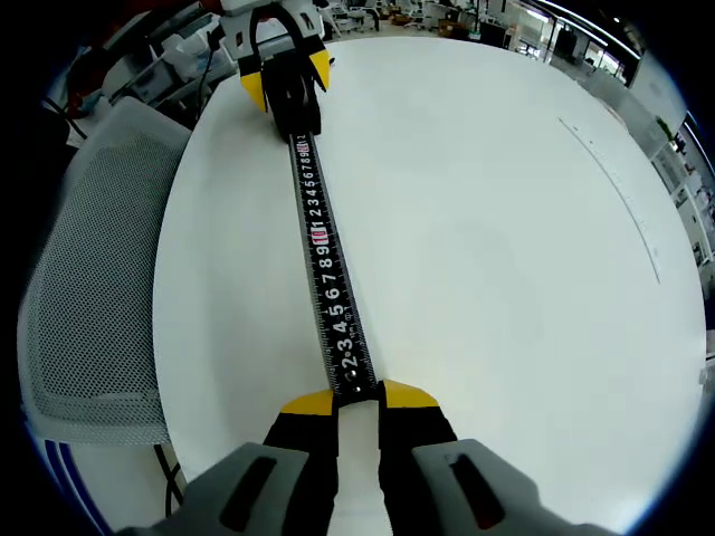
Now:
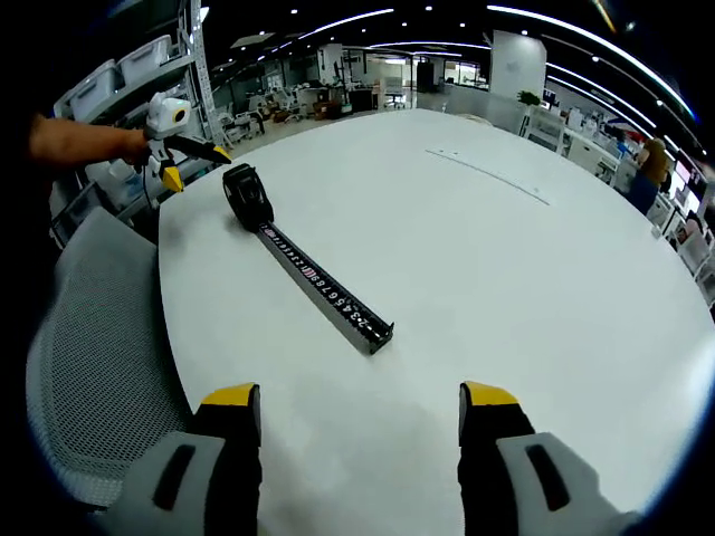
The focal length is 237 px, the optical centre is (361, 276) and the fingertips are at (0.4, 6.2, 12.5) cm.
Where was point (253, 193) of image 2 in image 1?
[289, 92]
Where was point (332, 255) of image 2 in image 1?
[375, 200]
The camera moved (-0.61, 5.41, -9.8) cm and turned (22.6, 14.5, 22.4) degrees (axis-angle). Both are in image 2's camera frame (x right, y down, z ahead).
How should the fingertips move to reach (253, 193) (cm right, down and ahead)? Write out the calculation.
Same point in image 1: (289, 92)
Lens distortion: too large to triangulate
Estimated depth ≈ 27.4 cm
Right of the camera ≈ -14.2 cm
Down from the camera ≈ -10.8 cm
From the fingertips = (right, down, depth) − fingertips = (-14.2, -10.8, 27.4) − (0.4, 6.2, 12.5) = (-14.6, -17.0, 14.9) cm
Between the fingers? no
